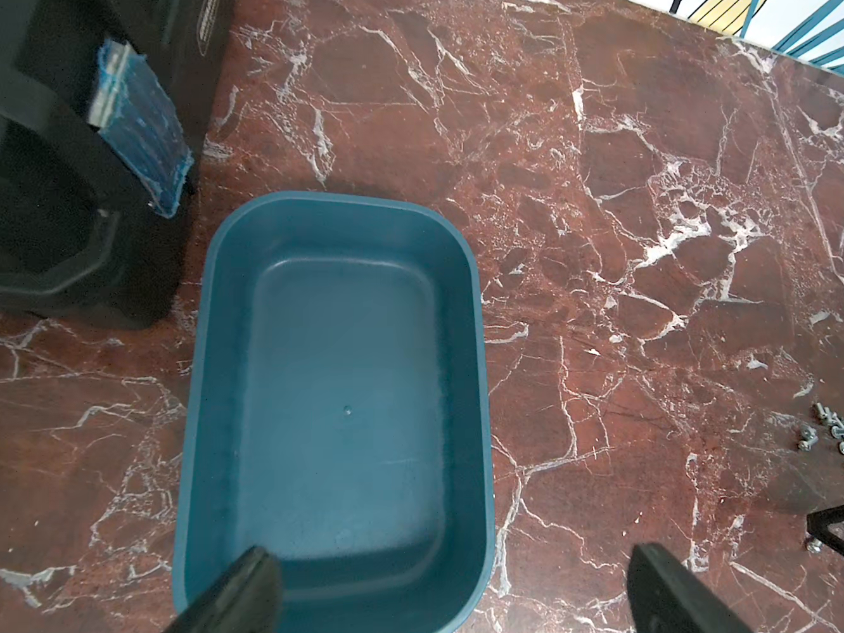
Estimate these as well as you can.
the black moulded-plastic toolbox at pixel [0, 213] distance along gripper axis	8.6 cm
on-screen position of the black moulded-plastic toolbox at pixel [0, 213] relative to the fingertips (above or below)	Above
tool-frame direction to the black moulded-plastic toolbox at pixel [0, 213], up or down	Up
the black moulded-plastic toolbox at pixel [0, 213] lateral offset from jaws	Left: 15.7 cm
